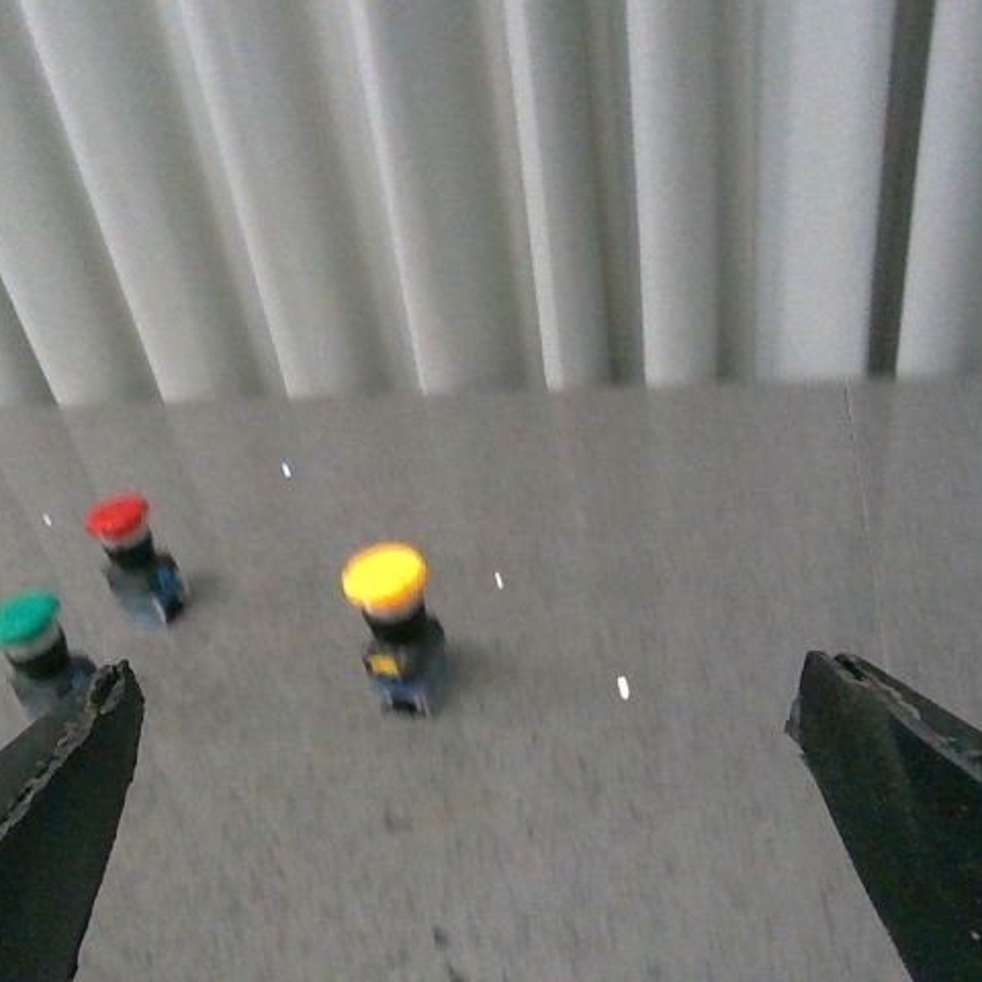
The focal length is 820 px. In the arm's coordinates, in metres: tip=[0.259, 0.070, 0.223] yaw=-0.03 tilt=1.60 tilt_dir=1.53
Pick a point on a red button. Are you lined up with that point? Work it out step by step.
Red button: at (117, 516)
Where the gripper would land if it went straight down: below the image
Error right in the image ≈ -0.191 m
Error up in the image ≈ 0.333 m
Image right, in the arm's axes = (cos(yaw), sin(yaw)) = (cos(-0.03), sin(-0.03)) = (1.000, -0.030)
Image up, in the arm's axes = (-sin(yaw), cos(yaw)) = (0.030, 1.000)
Move = error right × image right + error up × image up = -0.191 × (1.000, -0.030) + 0.333 × (0.030, 1.000) = (-0.181, 0.339) m
Target = tip + move = (0.259, 0.070) + (-0.181, 0.339) = (0.078, 0.409) m
Distance to move = √((-0.181)² + 0.339²) = 0.384 m
Lined up (within 0.02 m)? 0.384 ≥ 0.02, so no
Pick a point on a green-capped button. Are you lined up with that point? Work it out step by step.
Green-capped button: at (25, 614)
Where the gripper would land if it went straight down: below the image
Error right in the image ≈ -0.215 m
Error up in the image ≈ 0.248 m
Image right, in the arm's axes = (cos(yaw), sin(yaw)) = (cos(-0.03), sin(-0.03)) = (1.000, -0.030)
Image up, in the arm's axes = (-sin(yaw), cos(yaw)) = (0.030, 1.000)
Move = error right × image right + error up × image up = -0.215 × (1.000, -0.030) + 0.248 × (0.030, 1.000) = (-0.208, 0.254) m
Target = tip + move = (0.259, 0.070) + (-0.208, 0.254) = (0.051, 0.324) m
Distance to move = √((-0.208)² + 0.254²) = 0.328 m
Lined up (within 0.02 m)? 0.328 ≥ 0.02, so no
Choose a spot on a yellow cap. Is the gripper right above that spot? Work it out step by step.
Yellow cap: at (385, 573)
Where the gripper would land if it went straight down: below the image
Error right in the image ≈ -0.034 m
Error up in the image ≈ 0.227 m
Image right, in the arm's axes = (cos(yaw), sin(yaw)) = (cos(-0.03), sin(-0.03)) = (1.000, -0.030)
Image up, in the arm's axes = (-sin(yaw), cos(yaw)) = (0.030, 1.000)
Move = error right × image right + error up × image up = -0.034 × (1.000, -0.030) + 0.227 × (0.030, 1.000) = (-0.027, 0.228) m
Target = tip + move = (0.259, 0.070) + (-0.027, 0.228) = (0.232, 0.298) m
Distance to move = √((-0.027)² + 0.228²) = 0.230 m
Lined up (within 0.02 m)? 0.230 ≥ 0.02, so no
